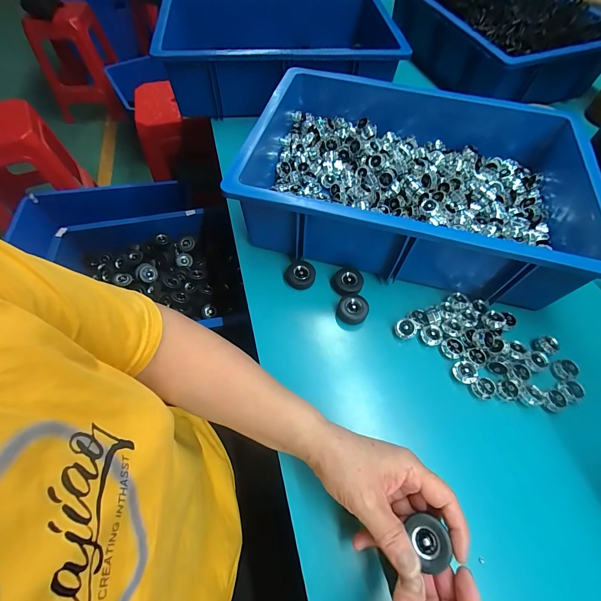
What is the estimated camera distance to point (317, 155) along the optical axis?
0.51 m

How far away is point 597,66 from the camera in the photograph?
68.6 centimetres

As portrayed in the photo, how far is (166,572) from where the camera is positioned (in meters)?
0.22

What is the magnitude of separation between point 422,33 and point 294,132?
520mm

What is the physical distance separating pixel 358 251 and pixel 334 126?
260mm

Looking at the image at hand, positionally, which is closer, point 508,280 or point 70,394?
point 70,394

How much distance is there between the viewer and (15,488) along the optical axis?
149 mm

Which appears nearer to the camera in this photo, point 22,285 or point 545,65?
point 22,285

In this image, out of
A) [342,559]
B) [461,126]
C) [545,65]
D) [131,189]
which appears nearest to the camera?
[342,559]

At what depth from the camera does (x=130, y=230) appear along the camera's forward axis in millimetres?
689

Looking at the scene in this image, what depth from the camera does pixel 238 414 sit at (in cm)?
29.5

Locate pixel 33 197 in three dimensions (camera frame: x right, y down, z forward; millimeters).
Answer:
(-1058, -408, 1242)

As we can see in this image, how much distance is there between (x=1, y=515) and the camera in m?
0.14

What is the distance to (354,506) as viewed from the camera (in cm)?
23.8

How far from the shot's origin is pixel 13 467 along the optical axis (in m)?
0.15

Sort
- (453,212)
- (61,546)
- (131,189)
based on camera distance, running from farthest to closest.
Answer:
1. (131,189)
2. (453,212)
3. (61,546)

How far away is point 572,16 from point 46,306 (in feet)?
3.50

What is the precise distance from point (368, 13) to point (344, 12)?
32.2 centimetres

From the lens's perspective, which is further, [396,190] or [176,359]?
[396,190]

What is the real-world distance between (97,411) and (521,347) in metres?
0.43

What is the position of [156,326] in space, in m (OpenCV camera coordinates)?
(-0.136, 0.025, 0.295)

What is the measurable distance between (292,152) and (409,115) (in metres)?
0.23

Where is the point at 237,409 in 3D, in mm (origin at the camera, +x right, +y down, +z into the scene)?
(-59, 102, 293)
